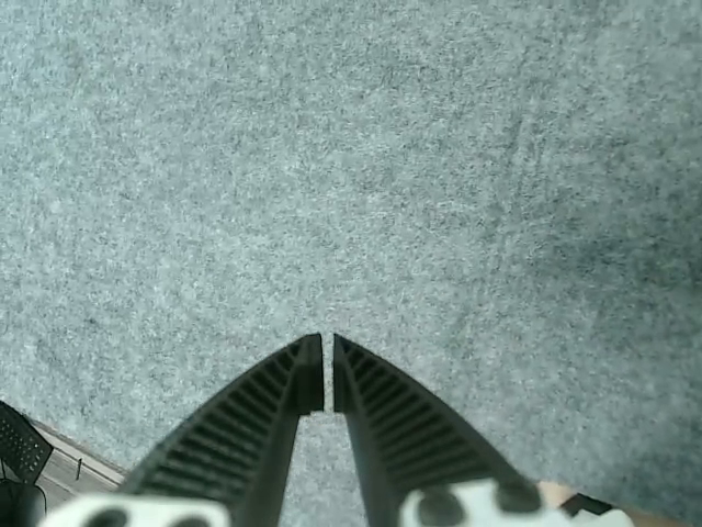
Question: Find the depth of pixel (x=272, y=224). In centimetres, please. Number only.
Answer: 26.7

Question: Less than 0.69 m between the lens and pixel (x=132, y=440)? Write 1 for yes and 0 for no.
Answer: 1

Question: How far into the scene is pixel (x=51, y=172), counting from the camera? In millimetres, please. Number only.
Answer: 319

